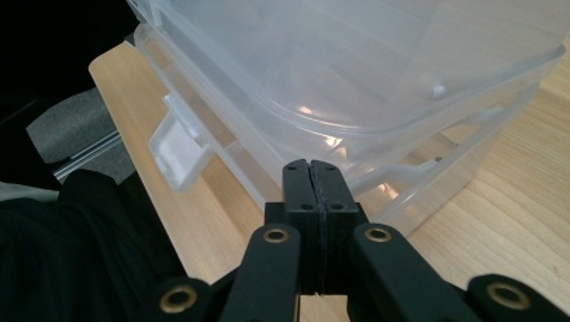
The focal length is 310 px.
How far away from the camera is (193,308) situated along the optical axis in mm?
52

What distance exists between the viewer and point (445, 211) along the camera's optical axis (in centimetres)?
24.7

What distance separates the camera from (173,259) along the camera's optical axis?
0.967 feet

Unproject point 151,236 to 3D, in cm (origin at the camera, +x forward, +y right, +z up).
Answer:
(31.4, -13.9, -7.9)

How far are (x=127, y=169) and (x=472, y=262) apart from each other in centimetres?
130.9

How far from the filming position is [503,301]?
0.173ft

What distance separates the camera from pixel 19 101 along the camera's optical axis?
1.368ft

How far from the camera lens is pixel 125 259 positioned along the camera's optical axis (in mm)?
287

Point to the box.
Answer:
(379, 63)

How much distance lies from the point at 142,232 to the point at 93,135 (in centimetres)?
151.0

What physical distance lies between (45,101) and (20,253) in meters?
0.29

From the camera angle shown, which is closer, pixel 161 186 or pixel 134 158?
pixel 161 186

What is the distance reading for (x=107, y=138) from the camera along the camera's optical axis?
1.38 metres

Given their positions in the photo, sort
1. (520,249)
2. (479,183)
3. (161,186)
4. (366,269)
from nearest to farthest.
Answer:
(366,269) → (520,249) → (479,183) → (161,186)

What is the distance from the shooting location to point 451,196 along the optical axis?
0.813ft

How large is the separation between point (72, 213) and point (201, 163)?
0.644ft

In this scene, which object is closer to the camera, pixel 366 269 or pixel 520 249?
pixel 366 269

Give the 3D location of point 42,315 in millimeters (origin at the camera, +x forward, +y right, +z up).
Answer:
(215, -173, -111)
